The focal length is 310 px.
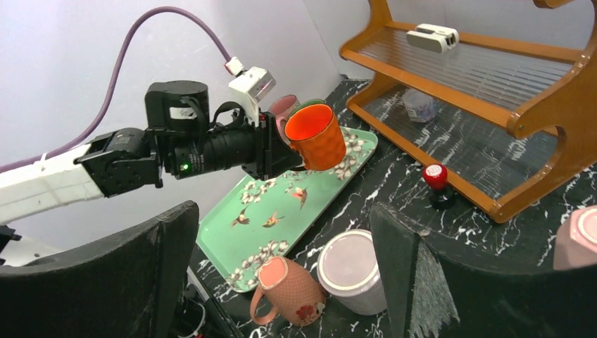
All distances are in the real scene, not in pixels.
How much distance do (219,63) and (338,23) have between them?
14.15 inches

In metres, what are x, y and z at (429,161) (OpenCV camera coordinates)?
(0.235, -0.019, 0.551)

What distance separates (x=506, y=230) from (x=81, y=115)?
2.666ft

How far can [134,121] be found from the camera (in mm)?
703

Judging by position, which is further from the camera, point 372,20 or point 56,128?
point 372,20

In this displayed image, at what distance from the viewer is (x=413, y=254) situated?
0.095 m

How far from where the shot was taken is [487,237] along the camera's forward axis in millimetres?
434

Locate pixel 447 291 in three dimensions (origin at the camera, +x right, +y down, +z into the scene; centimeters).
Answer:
(3.6, 2.9, 7.4)

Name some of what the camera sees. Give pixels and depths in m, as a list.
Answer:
- mug [315, 137]: 0.475 m

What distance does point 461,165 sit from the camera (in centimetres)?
54.0

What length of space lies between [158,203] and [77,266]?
77.8 cm

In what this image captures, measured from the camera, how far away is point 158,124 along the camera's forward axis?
0.359 m

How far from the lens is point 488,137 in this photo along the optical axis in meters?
0.553

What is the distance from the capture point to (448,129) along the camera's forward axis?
24.20 inches

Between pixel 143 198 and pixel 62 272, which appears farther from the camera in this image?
pixel 143 198

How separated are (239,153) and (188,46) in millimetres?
462

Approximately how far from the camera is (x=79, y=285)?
68 mm
